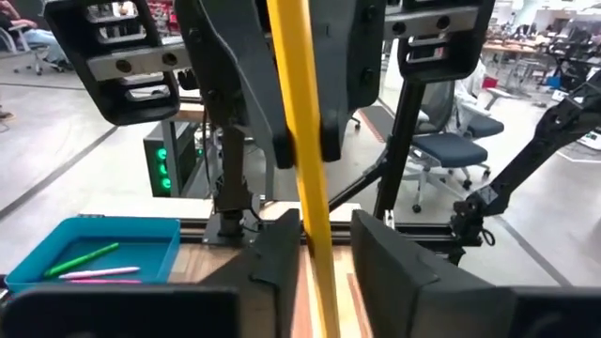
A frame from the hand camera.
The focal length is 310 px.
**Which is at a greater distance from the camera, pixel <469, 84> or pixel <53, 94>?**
pixel <53, 94>

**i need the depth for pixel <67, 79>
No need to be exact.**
5.1 metres

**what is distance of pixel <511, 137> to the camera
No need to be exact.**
3.9 metres

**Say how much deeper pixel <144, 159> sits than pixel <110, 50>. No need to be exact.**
2.8 metres

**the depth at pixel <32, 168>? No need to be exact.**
2.6 metres

